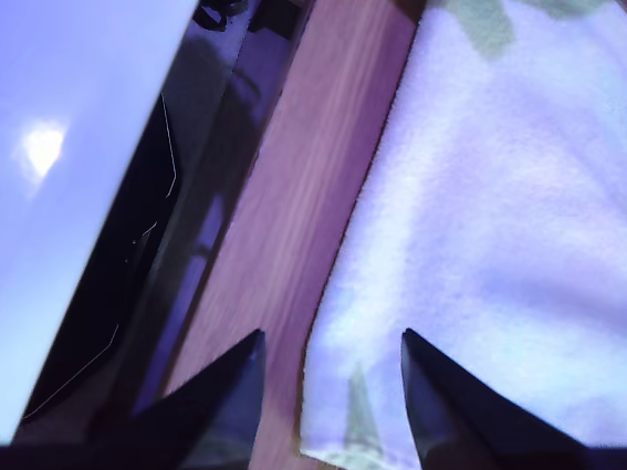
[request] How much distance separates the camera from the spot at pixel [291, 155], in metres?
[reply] 0.175 m
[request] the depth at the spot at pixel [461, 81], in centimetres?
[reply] 20.0 cm
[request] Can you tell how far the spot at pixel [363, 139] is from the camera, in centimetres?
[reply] 18.7 cm
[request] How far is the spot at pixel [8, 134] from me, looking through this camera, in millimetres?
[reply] 137 mm
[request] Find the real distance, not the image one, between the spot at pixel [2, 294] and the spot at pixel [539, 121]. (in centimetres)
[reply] 20.3 cm
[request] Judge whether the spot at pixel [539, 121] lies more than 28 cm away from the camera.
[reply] no
